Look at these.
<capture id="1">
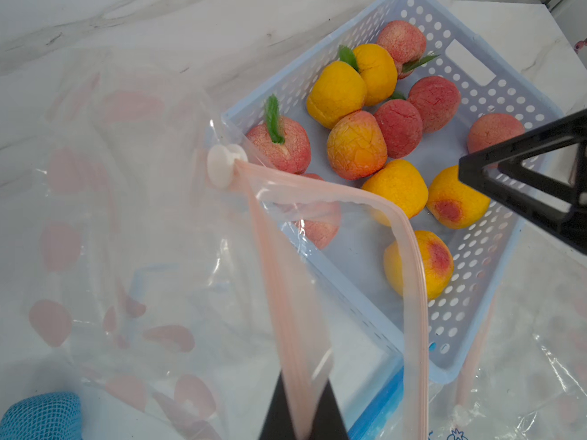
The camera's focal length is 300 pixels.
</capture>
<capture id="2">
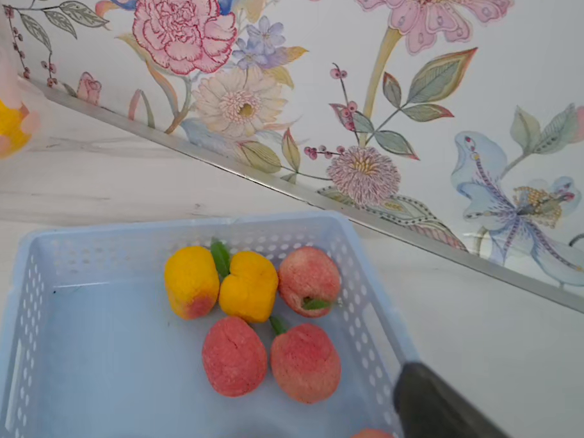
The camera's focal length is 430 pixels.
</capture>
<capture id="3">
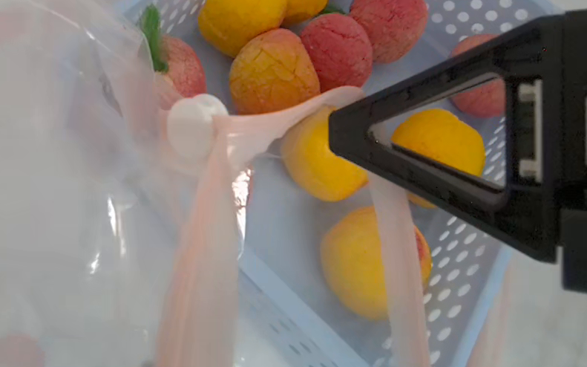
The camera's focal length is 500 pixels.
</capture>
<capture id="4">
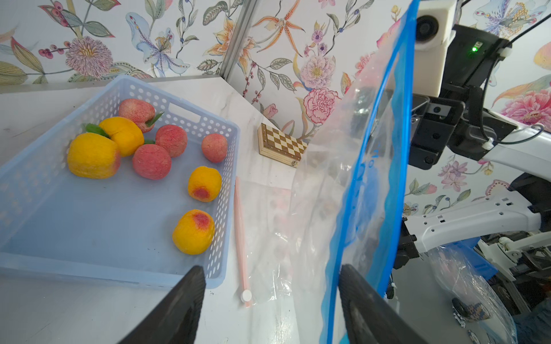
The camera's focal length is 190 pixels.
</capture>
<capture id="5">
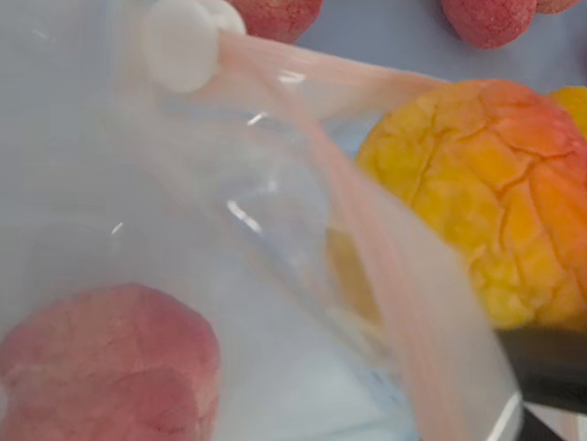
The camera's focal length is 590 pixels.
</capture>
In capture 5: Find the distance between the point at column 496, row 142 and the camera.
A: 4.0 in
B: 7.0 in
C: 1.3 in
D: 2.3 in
A
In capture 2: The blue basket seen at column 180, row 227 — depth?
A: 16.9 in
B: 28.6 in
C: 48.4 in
A
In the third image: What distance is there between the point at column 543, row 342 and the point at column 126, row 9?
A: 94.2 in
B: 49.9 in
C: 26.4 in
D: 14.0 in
D
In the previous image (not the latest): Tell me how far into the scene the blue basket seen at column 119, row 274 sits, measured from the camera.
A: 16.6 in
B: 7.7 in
B
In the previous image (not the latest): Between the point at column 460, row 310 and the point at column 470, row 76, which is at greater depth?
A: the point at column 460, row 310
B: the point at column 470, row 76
A
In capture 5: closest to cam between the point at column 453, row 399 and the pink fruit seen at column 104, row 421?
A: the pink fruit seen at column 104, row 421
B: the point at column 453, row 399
B
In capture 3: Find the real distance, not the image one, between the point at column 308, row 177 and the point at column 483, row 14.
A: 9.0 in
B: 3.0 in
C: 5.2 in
A
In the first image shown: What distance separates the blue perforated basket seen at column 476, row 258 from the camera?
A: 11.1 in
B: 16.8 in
A
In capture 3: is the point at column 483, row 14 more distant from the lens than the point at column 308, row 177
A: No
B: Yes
B
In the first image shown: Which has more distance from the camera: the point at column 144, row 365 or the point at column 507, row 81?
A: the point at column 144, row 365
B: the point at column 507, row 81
B
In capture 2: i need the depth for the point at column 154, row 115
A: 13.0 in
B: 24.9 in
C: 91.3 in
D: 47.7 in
B
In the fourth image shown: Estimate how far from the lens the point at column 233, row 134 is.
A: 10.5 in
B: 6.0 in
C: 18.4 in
C
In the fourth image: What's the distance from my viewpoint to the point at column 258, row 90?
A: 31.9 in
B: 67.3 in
A
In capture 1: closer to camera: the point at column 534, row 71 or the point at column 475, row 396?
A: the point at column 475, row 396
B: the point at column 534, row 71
A
